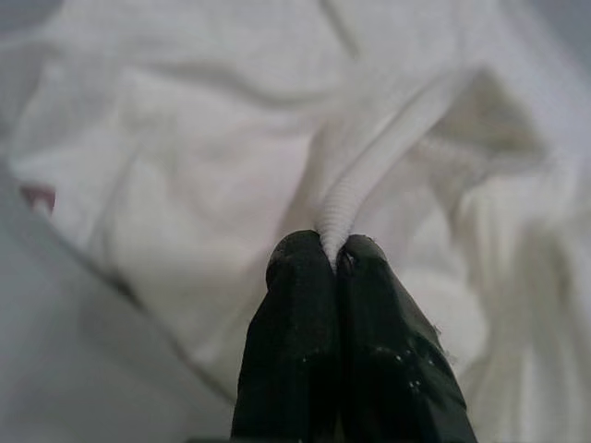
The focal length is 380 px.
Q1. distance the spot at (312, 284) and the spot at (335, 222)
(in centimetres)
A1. 2.4

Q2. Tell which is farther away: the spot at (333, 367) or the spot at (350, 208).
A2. spot at (350, 208)

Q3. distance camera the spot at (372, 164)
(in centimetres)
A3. 11.2

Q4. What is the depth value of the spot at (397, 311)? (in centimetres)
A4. 6.4

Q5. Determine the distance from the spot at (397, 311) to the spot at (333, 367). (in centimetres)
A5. 1.4

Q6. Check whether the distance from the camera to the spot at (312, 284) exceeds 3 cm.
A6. Yep.

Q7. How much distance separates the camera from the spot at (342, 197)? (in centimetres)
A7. 9.8

